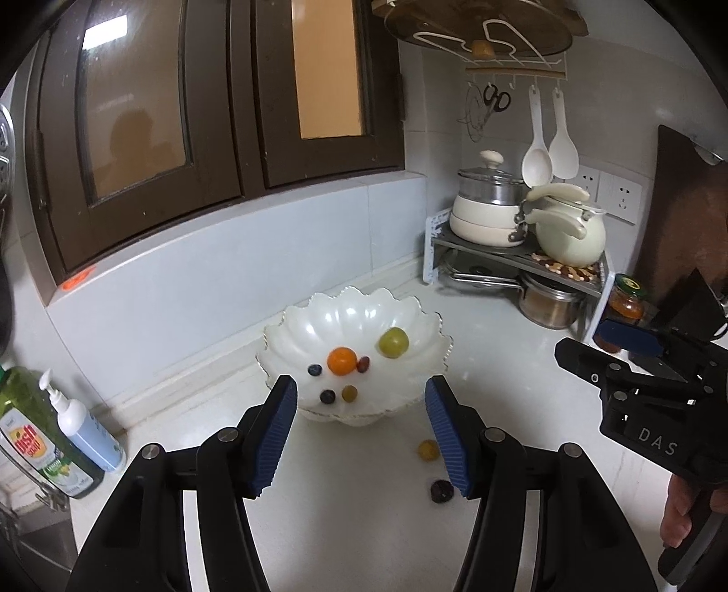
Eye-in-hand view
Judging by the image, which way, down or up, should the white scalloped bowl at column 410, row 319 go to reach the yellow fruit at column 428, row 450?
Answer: Down.
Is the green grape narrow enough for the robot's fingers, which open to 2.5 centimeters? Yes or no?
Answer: No.
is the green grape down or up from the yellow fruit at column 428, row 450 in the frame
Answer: Up.
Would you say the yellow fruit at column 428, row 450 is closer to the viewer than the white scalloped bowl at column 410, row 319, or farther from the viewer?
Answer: Closer.
